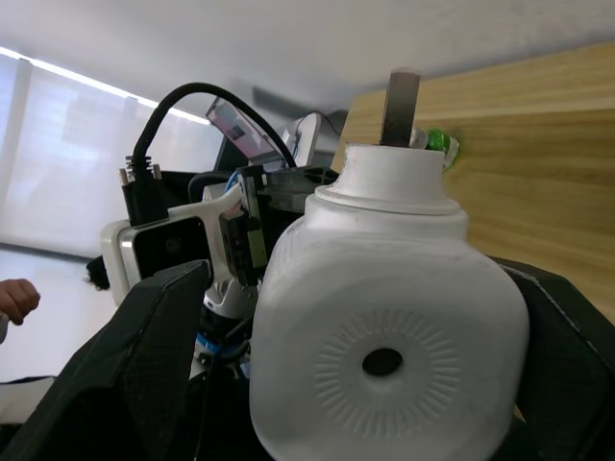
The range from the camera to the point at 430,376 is 3.1 inches.
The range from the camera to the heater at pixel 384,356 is 3.2 inches.
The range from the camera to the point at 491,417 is 3.1 inches.
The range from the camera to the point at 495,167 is 15.2 inches.
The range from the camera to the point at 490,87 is 16.3 inches.
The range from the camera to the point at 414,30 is 17.9 inches.
